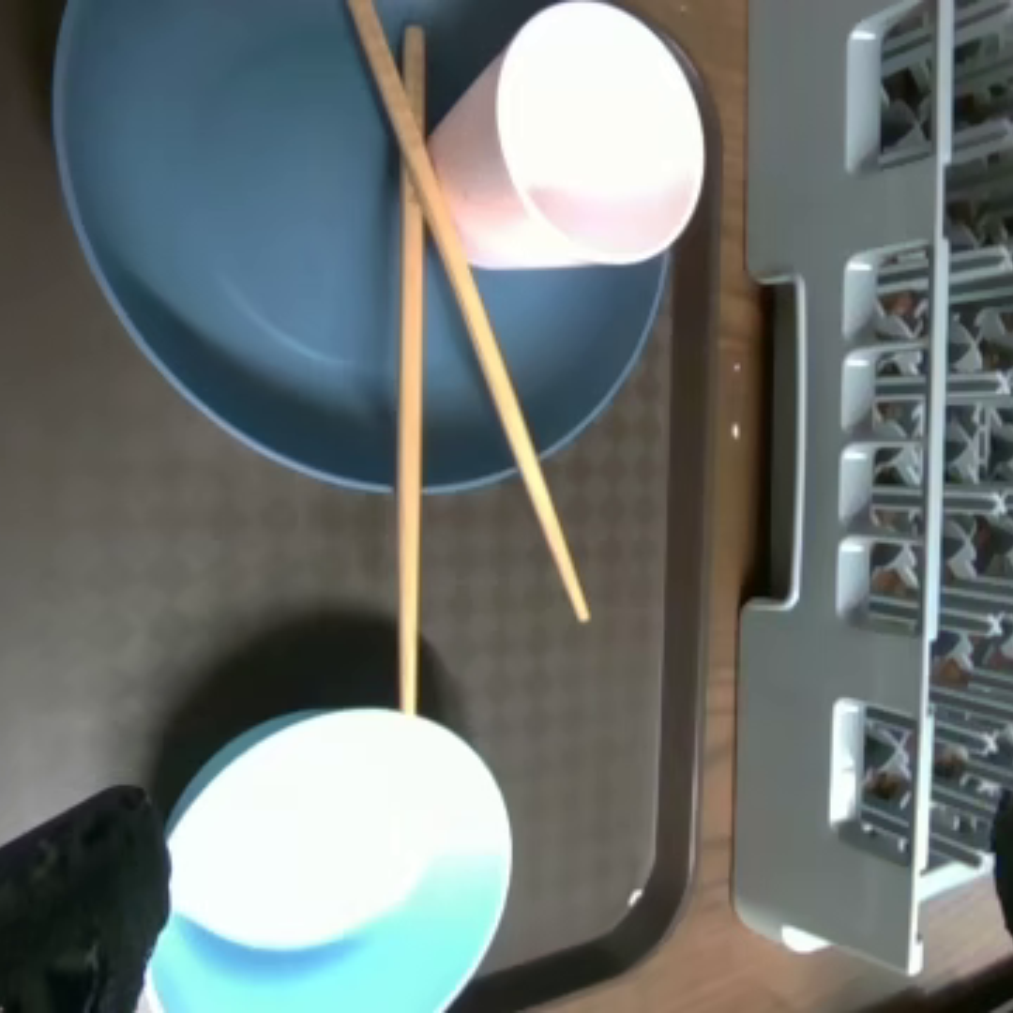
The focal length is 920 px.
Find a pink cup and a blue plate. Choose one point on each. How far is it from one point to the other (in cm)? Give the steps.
Pink cup: pixel (572, 139), depth ≈ 29.0 cm
Blue plate: pixel (226, 156), depth ≈ 29.6 cm
Gap across the image ≈ 11.3 cm
Depth gap = 29.6 - 29.0 = 0.6 cm
Distance = √(gap across the image² + depth gap²) = √(11.3² + 0.6²) = 11.3 cm
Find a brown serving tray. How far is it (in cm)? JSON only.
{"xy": [133, 586], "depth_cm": 29.2}
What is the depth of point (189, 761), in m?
0.305
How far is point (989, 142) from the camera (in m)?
0.402
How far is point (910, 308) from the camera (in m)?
0.378
